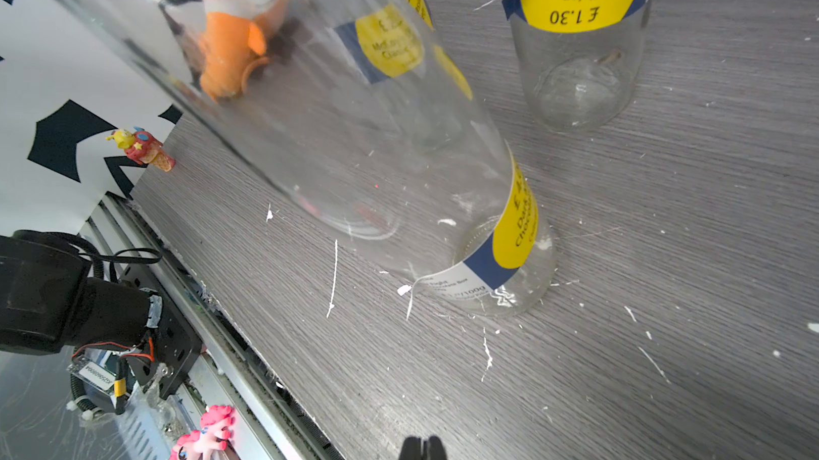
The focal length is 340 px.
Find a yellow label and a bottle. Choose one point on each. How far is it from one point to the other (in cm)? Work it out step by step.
Yellow label: at (516, 229), depth ≈ 13.3 cm
Bottle: at (577, 0), depth ≈ 14.8 cm
Gap across the image ≈ 9.9 cm
Depth gap = 14.8 - 13.3 = 1.5 cm
Distance = √(gap across the image² + depth gap²) = √(9.9² + 1.5²) = 10.0 cm
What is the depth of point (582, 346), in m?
0.195
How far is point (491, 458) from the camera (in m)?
0.196
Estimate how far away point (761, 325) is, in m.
0.165
